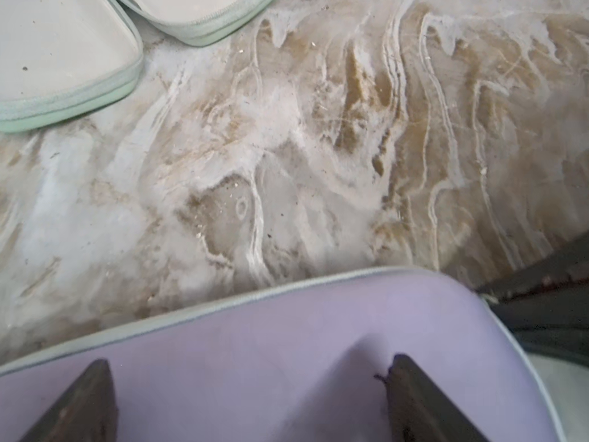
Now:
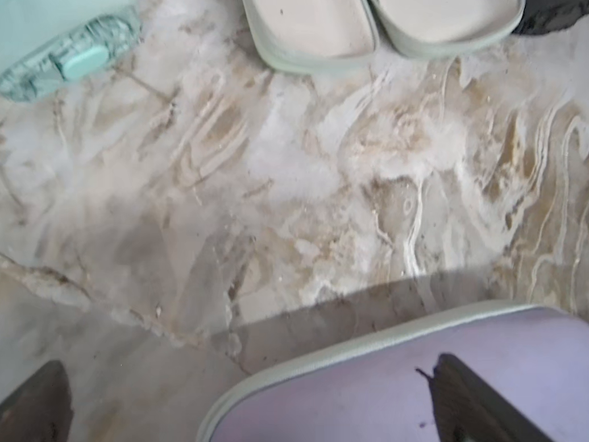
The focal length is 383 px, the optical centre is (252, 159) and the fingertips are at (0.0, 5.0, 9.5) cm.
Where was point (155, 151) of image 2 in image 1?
out of view
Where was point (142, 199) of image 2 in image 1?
out of view
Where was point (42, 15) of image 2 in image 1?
out of view
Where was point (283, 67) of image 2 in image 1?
[31, 126]
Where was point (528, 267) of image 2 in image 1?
[421, 208]
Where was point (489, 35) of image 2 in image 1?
out of view
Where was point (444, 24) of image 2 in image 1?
out of view
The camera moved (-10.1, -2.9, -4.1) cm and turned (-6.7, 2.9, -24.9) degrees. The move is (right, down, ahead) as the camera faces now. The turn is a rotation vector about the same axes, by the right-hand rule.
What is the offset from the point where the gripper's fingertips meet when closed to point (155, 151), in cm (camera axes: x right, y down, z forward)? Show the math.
In image 1: out of view, so can't triangulate
Depth: about 18.3 cm
Right of the camera = (x - centre x) * depth / focal length = (155 - 252) * 18.3 / 383 = -4.6 cm
Down from the camera = (y - centre y) * depth / focal length = (151 - 159) * 18.3 / 383 = -0.4 cm
From the fingertips = (right, down, depth) - fingertips = (-4.6, -0.4, 18.3) - (0.0, 5.0, 9.5) = (-4.6, -5.4, 8.8) cm
Between the fingers? no
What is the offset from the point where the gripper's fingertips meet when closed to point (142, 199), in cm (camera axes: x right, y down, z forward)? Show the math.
In image 1: out of view, so can't triangulate
Depth: about 17.5 cm
Right of the camera = (x - centre x) * depth / focal length = (142 - 252) * 17.5 / 383 = -5.0 cm
Down from the camera = (y - centre y) * depth / focal length = (199 - 159) * 17.5 / 383 = 1.8 cm
From the fingertips = (right, down, depth) - fingertips = (-5.0, 1.8, 17.5) - (0.0, 5.0, 9.5) = (-5.0, -3.2, 8.0) cm
Between the fingers? no
